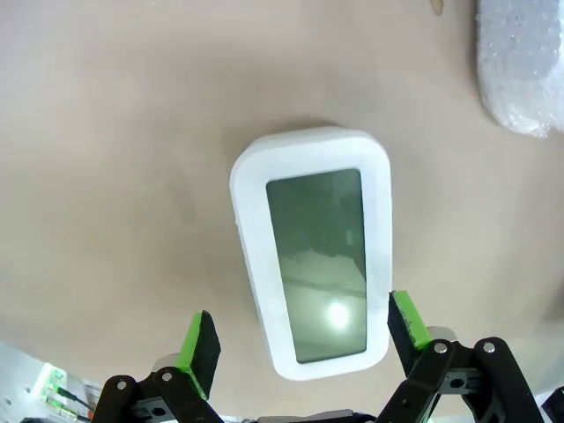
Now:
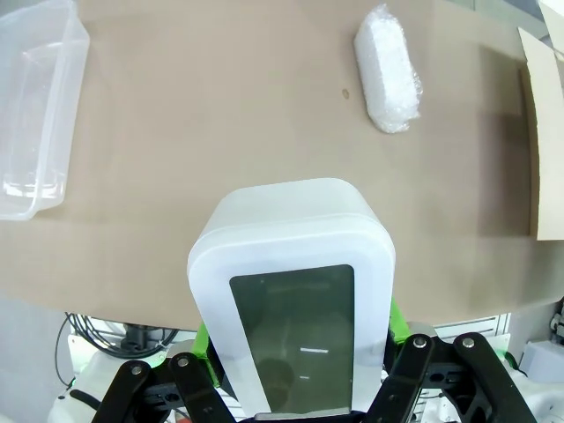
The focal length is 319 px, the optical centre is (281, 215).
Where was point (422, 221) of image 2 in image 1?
[483, 300]
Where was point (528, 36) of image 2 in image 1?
out of view
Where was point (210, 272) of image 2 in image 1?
moved
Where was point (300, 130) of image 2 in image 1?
[306, 58]
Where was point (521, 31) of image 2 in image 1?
out of view
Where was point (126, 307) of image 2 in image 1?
out of view
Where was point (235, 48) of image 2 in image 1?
out of view
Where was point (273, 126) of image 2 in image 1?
[236, 32]
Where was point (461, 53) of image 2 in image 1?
out of view
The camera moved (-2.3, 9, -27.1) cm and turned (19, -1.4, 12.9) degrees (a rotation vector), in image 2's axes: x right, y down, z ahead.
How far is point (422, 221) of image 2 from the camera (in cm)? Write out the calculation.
In image 1: (483, 300)
Lens distortion: too large to triangulate
Depth: about 46.2 cm
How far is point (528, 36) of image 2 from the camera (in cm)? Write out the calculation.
In image 1: out of view, so can't triangulate
Depth: about 34.7 cm
